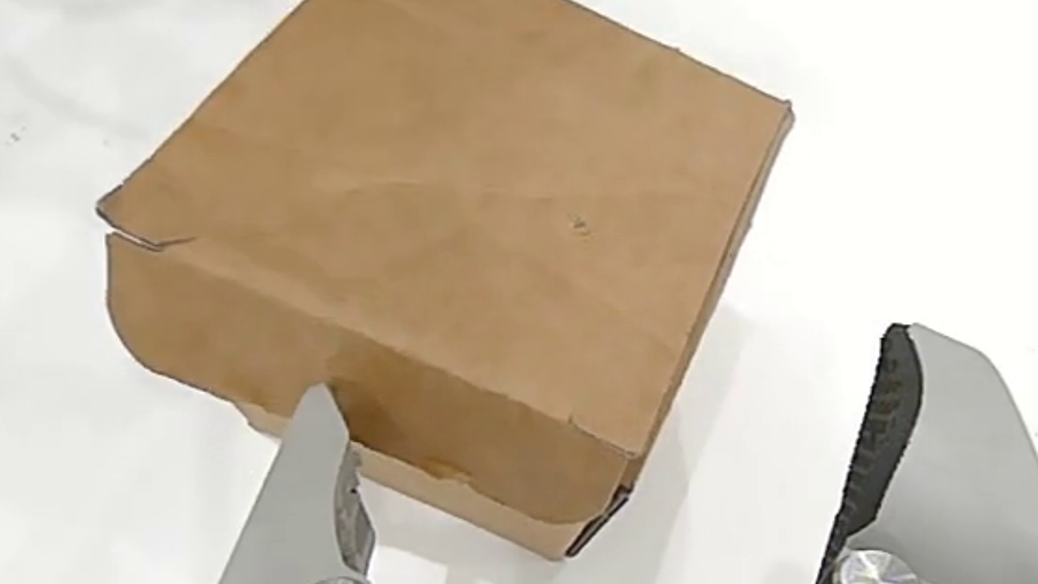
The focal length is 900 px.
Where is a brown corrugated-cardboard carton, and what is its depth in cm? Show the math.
Position in the image: (460, 200)
Endpoints: (199, 109), (694, 346)
Apparent span = √((694 - 199)² + (346 - 109)²) = 549 px
Physical span ≈ 8.0 cm
Depth = focal length × physical span / apparent span = 900 × 8.0 / 549 = 13.1 cm
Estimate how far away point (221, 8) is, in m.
0.245
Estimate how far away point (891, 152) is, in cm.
25.5
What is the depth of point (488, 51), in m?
0.147
